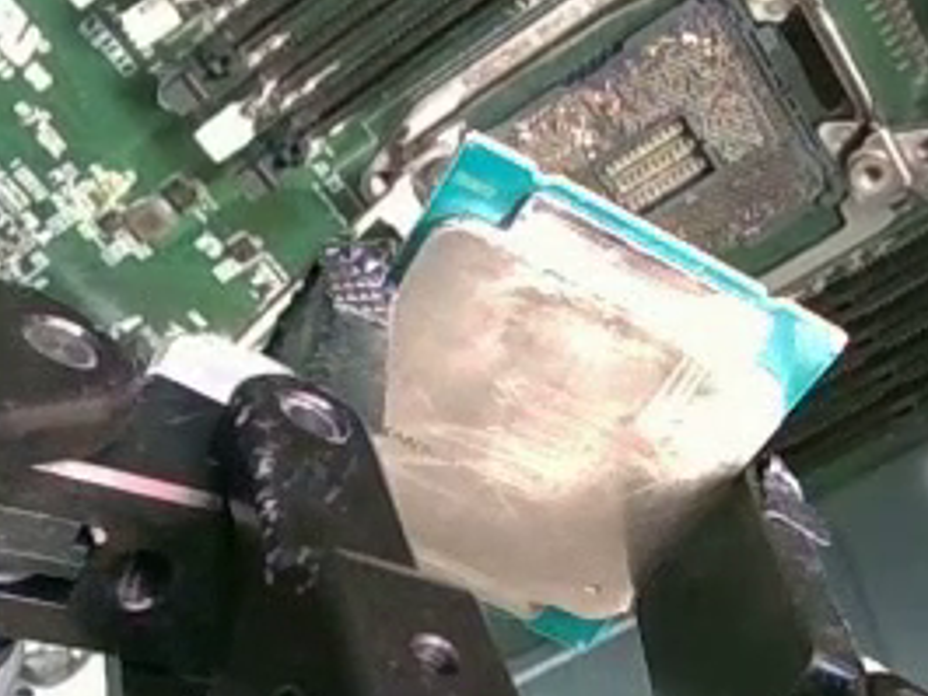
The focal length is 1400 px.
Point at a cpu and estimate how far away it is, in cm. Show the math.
Location: (565, 435)
Opposite edges: (386, 313), (705, 488)
Span in the image = sqrt((705 - 386)^2 + (488 - 313)^2) = 364 px
True span ≈ 3.9 cm
Distance = focal length * true span / span in the image = 1400 * 3.9 / 364 = 15.0 cm
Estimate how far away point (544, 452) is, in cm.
14.8
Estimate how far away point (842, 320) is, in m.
0.296
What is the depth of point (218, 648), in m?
0.112
